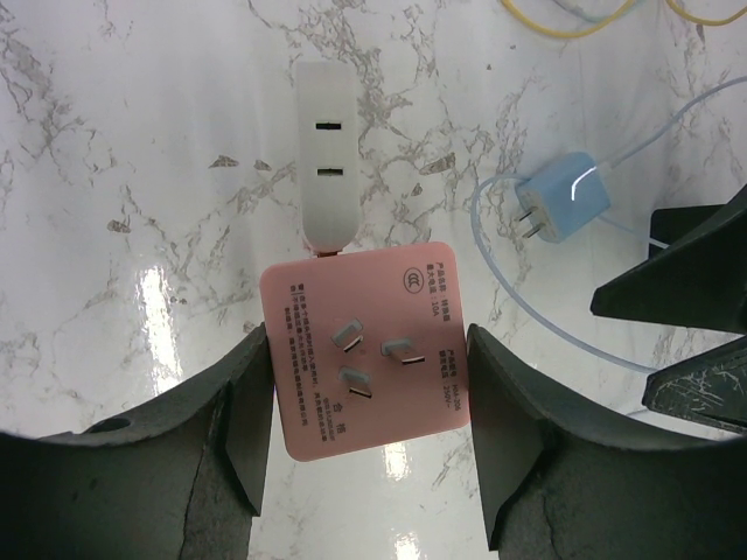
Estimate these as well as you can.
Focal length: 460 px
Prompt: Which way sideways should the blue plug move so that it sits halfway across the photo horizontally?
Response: left

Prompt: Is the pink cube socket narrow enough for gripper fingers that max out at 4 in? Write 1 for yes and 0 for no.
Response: 1

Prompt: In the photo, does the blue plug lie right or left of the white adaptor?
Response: right

